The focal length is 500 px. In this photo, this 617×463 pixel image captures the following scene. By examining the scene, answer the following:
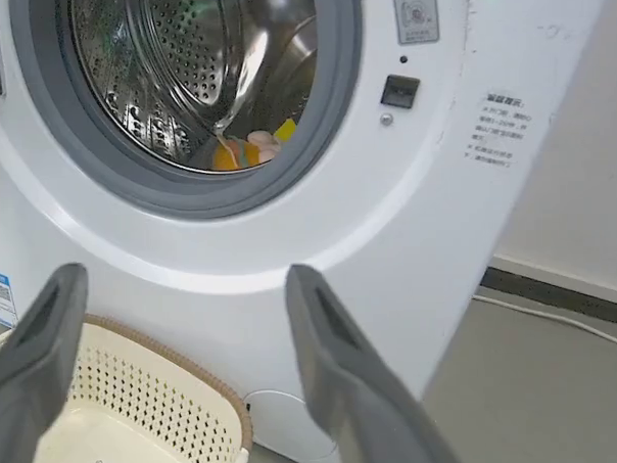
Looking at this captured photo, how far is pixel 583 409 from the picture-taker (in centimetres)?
84.3

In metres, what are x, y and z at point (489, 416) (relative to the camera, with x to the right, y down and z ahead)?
(0.255, 0.267, 0.796)

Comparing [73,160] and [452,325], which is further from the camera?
[73,160]

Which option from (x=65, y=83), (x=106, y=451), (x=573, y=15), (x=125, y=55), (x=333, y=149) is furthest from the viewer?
(x=125, y=55)

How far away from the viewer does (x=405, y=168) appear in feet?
1.39

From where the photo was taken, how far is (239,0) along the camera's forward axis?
0.76 metres

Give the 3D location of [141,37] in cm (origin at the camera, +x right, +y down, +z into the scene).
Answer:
(-27.4, -32.8, 81.1)

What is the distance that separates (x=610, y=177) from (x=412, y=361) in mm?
589

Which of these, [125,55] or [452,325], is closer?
[452,325]

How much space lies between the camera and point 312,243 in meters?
0.48

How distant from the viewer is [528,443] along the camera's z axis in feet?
2.52

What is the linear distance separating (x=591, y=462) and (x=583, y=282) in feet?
1.09

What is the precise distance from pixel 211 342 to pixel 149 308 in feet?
0.28

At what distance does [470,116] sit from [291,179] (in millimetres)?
147

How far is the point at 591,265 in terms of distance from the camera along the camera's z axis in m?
0.98

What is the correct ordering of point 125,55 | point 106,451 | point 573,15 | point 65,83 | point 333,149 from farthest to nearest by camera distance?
point 125,55 → point 106,451 → point 65,83 → point 333,149 → point 573,15

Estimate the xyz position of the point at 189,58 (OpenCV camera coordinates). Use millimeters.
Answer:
(-195, -289, 825)

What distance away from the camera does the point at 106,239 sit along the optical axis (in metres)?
0.55

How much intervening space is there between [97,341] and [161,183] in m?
0.23

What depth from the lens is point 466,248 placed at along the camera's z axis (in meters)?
0.42

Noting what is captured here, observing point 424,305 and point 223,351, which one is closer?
point 424,305

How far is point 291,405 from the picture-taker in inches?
22.38

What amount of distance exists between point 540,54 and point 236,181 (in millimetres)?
266
